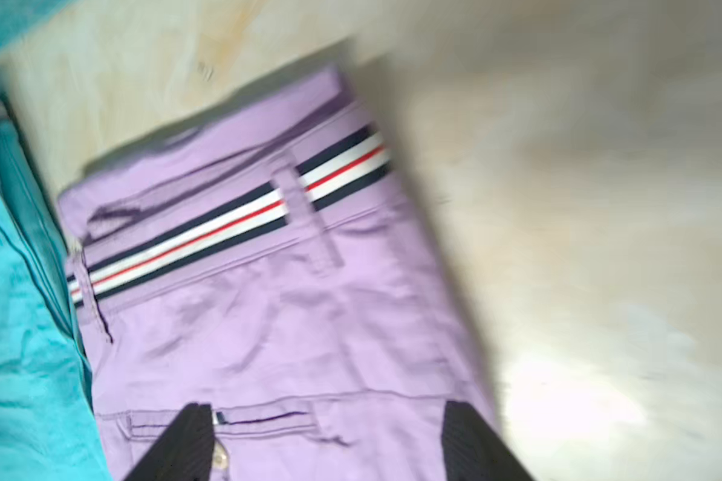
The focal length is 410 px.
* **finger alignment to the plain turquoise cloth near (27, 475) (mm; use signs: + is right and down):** [-211, +221]
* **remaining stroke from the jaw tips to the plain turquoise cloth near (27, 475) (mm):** 121
